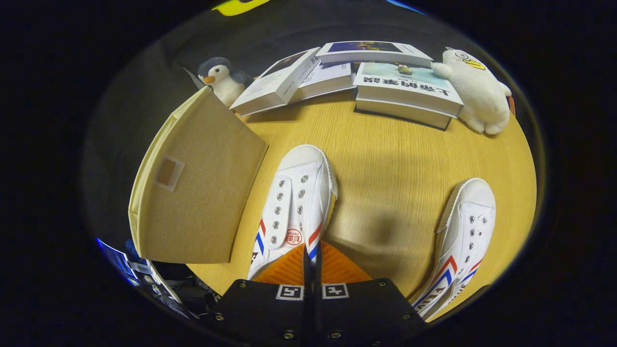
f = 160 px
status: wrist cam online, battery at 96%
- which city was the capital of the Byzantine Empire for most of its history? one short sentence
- Constantinople was its capital for most of its history.
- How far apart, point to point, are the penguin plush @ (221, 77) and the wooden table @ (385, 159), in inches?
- approx 17.2 inches
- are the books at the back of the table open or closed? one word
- Closed
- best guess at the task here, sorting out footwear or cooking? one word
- Sorting
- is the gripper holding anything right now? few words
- No, nothing held
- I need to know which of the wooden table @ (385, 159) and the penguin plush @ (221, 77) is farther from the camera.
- The penguin plush, it's more distant.
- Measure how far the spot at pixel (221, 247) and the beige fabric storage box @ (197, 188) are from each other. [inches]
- About 4.7 inches.
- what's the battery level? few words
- 96%
